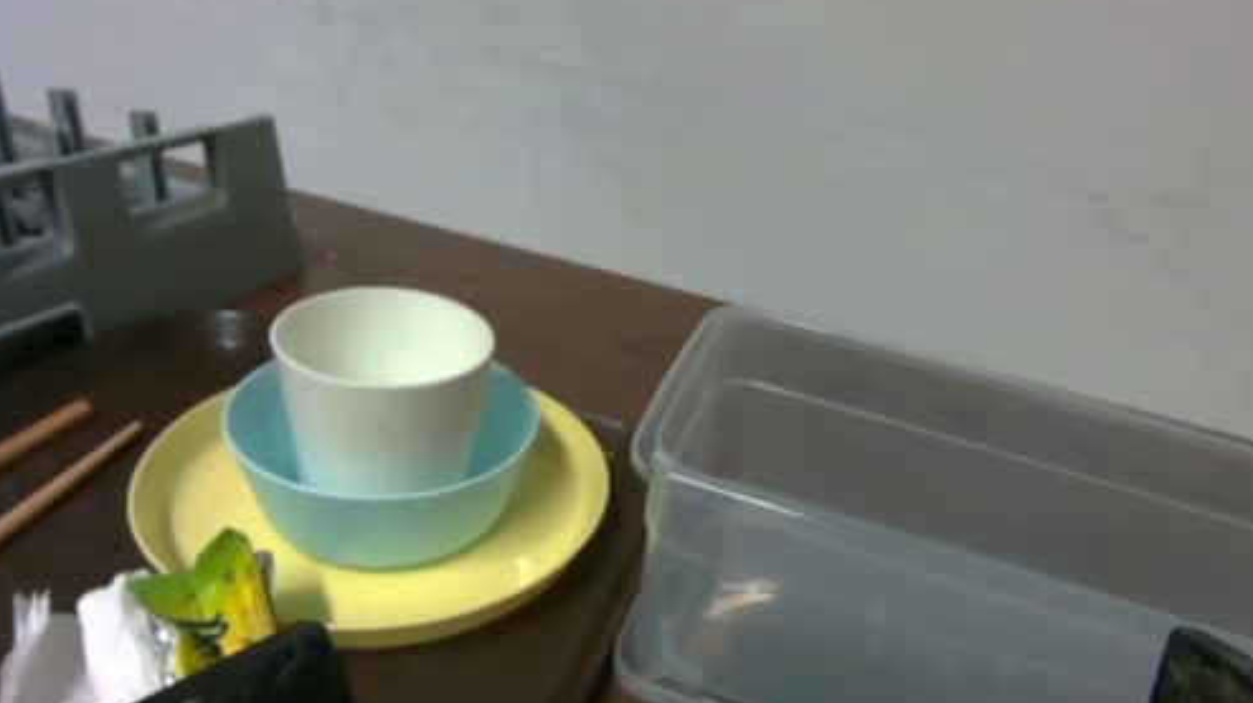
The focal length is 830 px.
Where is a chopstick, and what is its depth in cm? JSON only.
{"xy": [51, 493], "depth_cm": 31.8}
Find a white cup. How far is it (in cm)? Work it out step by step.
Pixel: (384, 348)
Edges: (381, 288), (381, 493)
Span in the image = 493 − 288 = 205 px
True span ≈ 8.1 cm
Distance from the camera = focal length × true span ÷ span in the image = 830 × 8.1 ÷ 205 = 32.8 cm
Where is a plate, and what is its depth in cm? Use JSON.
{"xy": [407, 605], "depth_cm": 30.8}
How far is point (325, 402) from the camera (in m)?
0.28
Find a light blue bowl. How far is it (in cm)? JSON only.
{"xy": [363, 531], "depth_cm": 30.0}
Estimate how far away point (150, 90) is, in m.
0.64
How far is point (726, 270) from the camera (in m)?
0.62
